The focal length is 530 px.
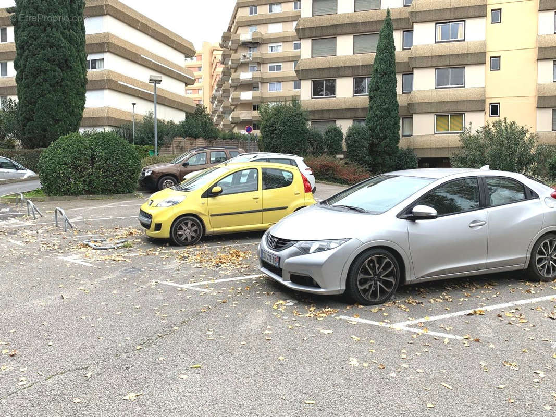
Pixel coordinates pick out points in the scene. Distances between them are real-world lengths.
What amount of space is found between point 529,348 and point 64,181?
53.3 ft

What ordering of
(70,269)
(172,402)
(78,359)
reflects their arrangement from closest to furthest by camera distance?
(172,402)
(78,359)
(70,269)

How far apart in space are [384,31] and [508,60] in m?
7.62

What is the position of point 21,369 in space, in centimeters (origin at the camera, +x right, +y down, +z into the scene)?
(-208, 131, 431)

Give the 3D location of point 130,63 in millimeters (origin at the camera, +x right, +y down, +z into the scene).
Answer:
(-12261, -12023, 44062)

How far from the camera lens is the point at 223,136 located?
146ft

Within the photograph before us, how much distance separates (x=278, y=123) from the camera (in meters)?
30.7

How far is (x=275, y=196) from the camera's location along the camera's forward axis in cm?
1030

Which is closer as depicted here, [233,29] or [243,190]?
[243,190]

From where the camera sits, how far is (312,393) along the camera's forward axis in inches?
153

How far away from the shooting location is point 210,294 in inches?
259

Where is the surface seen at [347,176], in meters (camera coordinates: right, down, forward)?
(3.63, -1.65, 27.73)

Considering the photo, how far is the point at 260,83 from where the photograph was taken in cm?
6625

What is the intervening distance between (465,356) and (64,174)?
52.4 feet

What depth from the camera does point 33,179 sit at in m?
26.8

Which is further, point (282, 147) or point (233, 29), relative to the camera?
point (233, 29)

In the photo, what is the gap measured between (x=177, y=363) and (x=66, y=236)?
7526 mm

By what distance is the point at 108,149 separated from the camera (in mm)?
18094

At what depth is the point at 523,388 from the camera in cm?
398

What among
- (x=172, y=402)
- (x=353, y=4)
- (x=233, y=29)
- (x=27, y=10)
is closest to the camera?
(x=172, y=402)

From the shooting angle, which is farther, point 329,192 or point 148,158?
point 148,158

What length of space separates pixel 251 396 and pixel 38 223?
10.9 m

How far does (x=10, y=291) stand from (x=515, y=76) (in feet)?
105
